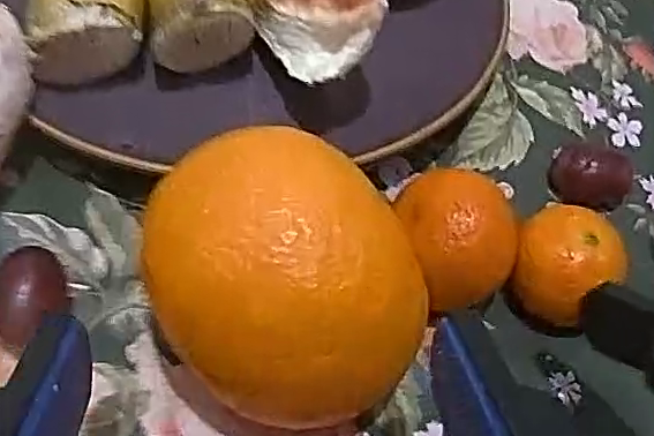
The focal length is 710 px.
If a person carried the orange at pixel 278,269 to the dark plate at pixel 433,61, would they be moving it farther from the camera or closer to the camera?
Farther.
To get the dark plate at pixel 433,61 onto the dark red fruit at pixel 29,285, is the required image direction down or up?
Down.
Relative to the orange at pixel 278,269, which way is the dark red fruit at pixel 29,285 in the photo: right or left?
Left.
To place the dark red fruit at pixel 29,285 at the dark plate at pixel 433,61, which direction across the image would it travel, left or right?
Right.
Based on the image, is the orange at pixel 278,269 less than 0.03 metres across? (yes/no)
No.
